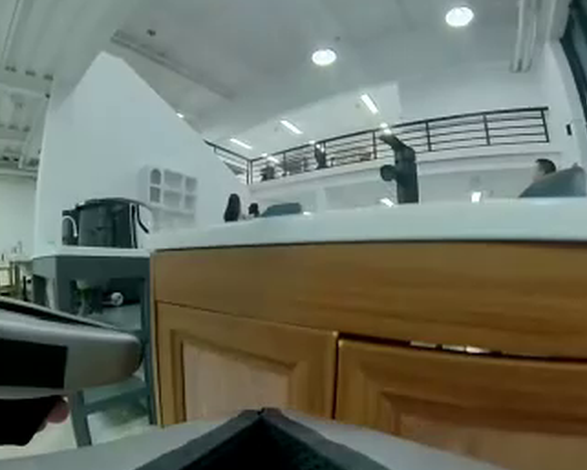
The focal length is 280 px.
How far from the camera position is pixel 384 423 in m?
0.183

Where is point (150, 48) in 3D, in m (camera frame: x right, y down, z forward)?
(-3.098, -4.355, 5.296)

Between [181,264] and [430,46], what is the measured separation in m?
6.850

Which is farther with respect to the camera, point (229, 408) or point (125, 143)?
point (125, 143)

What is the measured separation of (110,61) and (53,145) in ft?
5.745

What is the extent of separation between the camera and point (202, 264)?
0.306m

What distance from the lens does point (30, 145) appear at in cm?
333.4

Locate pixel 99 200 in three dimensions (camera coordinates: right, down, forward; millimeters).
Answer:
(-1810, -373, 2257)

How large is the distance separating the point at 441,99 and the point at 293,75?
344.0cm

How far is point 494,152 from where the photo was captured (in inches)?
184.03

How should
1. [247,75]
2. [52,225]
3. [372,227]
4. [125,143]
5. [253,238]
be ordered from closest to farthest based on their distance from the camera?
[372,227] → [253,238] → [52,225] → [125,143] → [247,75]

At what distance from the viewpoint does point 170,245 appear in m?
0.342

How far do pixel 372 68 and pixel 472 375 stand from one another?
22.873 feet

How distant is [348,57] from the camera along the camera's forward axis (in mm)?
5800

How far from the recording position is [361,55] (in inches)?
224.08

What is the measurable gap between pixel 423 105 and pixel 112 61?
5804mm

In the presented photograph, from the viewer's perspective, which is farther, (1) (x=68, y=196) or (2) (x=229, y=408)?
(1) (x=68, y=196)

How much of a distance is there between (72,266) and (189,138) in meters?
4.317

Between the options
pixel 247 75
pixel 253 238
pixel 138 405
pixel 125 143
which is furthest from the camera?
pixel 247 75

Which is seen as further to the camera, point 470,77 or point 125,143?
point 470,77

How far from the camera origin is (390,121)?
6057 mm

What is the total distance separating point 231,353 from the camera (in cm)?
27.9

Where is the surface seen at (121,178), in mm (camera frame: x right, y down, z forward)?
(-2253, -808, 3271)
